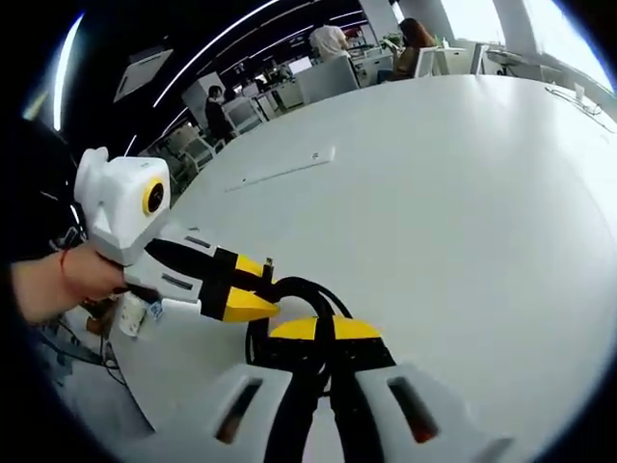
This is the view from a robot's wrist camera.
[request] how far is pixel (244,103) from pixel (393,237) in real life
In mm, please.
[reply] 3028 mm
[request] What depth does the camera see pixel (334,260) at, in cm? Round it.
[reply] 21 cm
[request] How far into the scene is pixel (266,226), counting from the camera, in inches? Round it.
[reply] 12 in
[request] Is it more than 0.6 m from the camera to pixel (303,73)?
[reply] yes
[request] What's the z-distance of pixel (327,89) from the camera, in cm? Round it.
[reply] 127 cm
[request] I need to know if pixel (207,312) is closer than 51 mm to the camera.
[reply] no
